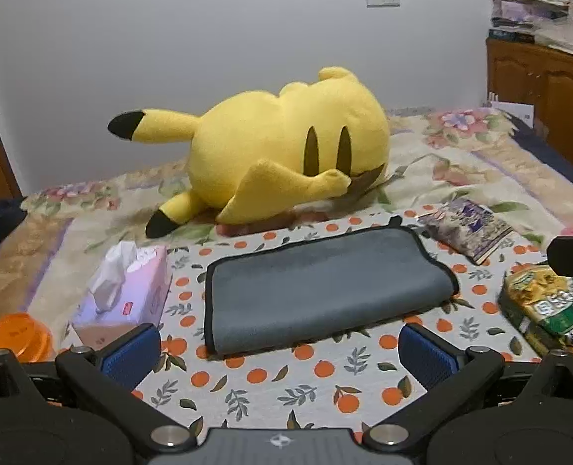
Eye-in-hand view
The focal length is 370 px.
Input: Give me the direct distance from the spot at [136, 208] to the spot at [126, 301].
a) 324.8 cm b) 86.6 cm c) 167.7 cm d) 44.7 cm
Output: d) 44.7 cm
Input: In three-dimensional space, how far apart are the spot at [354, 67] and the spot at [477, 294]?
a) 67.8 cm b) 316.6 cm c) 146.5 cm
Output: c) 146.5 cm
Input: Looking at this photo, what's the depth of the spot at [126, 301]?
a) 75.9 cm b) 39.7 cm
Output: b) 39.7 cm
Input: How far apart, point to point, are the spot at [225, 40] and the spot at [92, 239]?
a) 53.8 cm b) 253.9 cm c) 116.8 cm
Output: c) 116.8 cm
